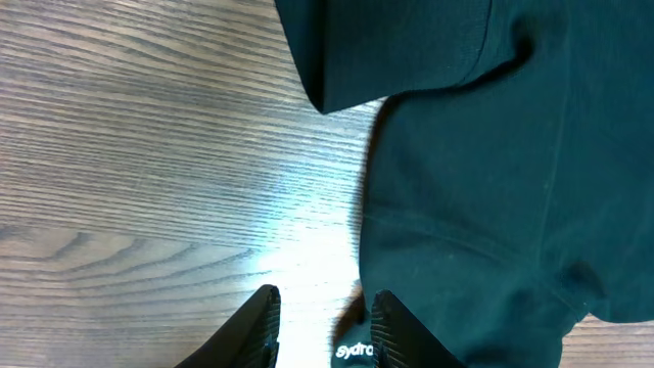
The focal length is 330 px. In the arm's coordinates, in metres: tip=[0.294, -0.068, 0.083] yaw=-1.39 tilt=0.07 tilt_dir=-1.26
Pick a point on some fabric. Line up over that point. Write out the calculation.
Fabric: at (507, 231)
Spot straight below the gripper: (314, 173)
Offset right in the picture ≈ 0.119 m
Offset up in the picture ≈ -0.041 m
Picture right, in the arm's axes = (cos(yaw), sin(yaw)) = (cos(-1.39), sin(-1.39)) = (0.180, -0.984)
Picture up, in the arm's axes = (-sin(yaw), cos(yaw)) = (0.984, 0.180)
Move = offset right × picture right + offset up × picture up = 0.119 × (0.180, -0.984) + (-0.041) × (0.984, 0.180) = (-0.019, -0.124) m
Target = tip + move = (0.294, -0.068) + (-0.019, -0.124) = (0.275, -0.192) m
Distance to move = √((-0.019)² + (-0.124)²) = 0.125 m
Lined up already (within 0.02 m)? 0.125 ≥ 0.02, so no
